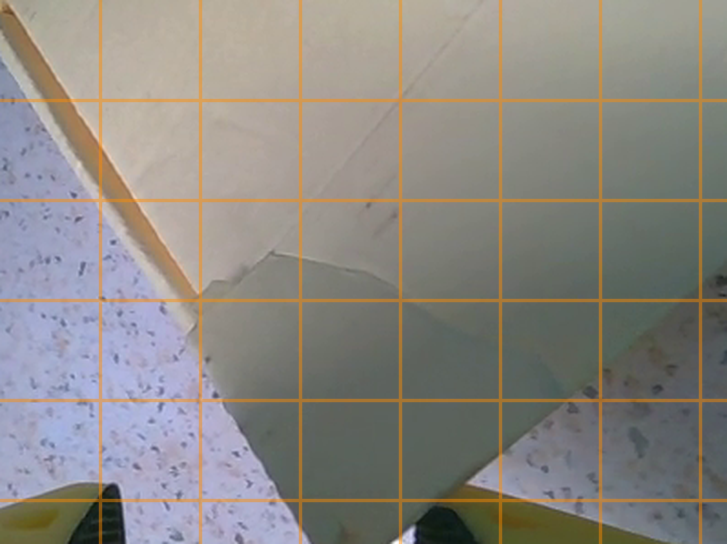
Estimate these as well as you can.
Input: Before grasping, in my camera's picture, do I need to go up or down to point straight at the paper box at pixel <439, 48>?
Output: up
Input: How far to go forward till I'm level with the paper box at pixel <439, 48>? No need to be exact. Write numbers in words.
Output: two centimetres
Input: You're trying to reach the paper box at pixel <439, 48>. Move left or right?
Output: right
